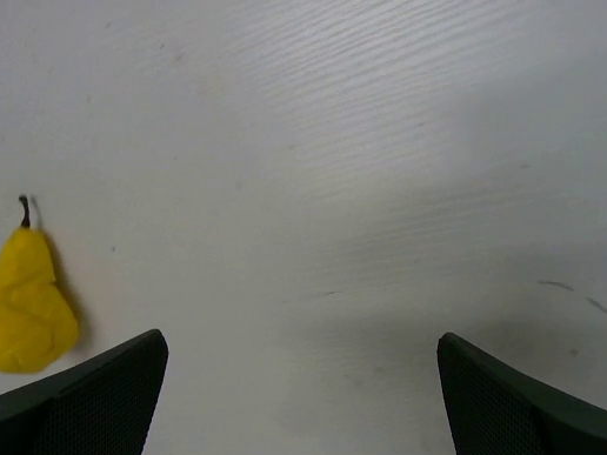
<question>Determine the left-right offset of the pear @ x=13, y=307 from the fingertips. (in centimetres) A rough figure will do. Spell it out.</question>
<answer>Seventeen centimetres left.</answer>
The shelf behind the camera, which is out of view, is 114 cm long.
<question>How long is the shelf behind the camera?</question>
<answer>The shelf behind the camera is 114 cm long.</answer>
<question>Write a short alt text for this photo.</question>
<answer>A yellow pear with a dark stem lies on a pale, scuffed surface near two dark gripper fingers.</answer>
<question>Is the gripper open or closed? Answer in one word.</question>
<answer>Open</answer>
<question>What forward distance along the gripper's pointing direction separates the fingertips from the pear @ x=13, y=307 in centimetres? A rough figure will do. Spell it out.</question>
<answer>Seven centimetres.</answer>
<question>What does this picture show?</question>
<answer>It shows a worn, light grey surface with a yellow pear at the left edge and the dark fingers of a gripper at the bottom.</answer>
